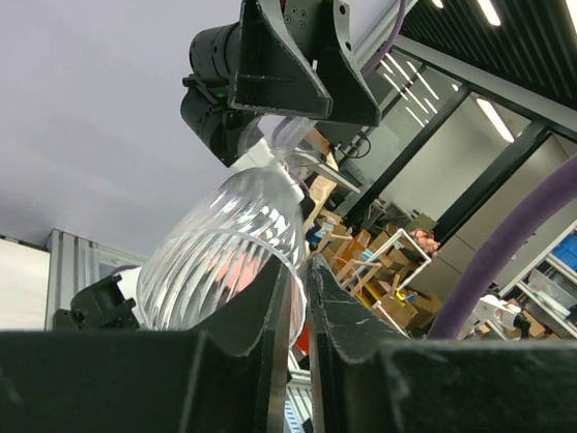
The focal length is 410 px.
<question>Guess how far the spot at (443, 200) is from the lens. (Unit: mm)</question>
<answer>Depth: 4342mm.</answer>
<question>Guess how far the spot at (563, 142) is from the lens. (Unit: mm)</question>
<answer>Depth: 3911mm.</answer>
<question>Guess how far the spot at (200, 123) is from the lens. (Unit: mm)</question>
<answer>Depth: 424mm.</answer>
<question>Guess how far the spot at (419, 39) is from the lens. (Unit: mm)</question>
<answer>Depth: 4790mm.</answer>
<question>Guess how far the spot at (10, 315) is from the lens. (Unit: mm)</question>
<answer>Depth: 605mm.</answer>
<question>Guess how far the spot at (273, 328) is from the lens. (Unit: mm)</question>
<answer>Depth: 81mm.</answer>
